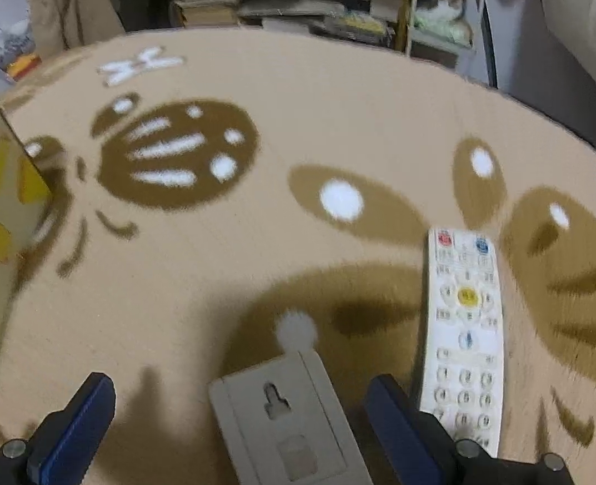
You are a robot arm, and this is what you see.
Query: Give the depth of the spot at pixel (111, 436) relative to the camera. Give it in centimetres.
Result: 11.8 cm
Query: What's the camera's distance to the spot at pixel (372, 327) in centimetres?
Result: 15.8 cm
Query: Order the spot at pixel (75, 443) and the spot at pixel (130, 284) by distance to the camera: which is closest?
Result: the spot at pixel (75, 443)
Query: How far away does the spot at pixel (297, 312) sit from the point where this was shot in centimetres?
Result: 16.0 cm
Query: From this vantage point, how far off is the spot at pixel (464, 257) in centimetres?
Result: 16.9 cm
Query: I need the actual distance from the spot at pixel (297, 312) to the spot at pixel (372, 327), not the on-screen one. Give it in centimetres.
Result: 3.7 cm
